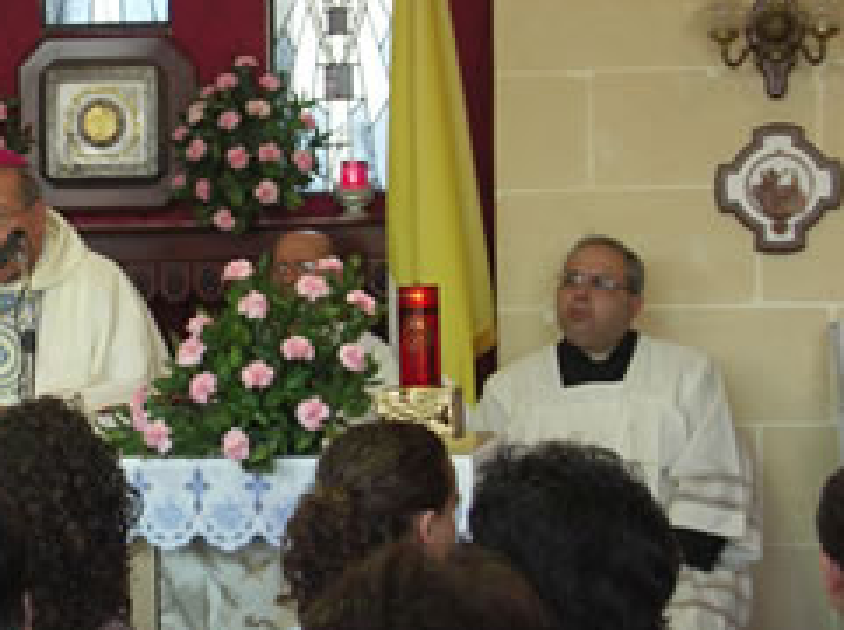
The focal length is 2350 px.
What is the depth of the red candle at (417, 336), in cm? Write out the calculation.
Edge pixels: (417, 284), (420, 388)
True size ≈ 25.0 cm
Size in the image = √((420 − 417)² + (388 − 284)²) = 104 px
Depth = focal length × true size ÷ size in the image = 2350 × 25.0 ÷ 104 = 564.9 cm
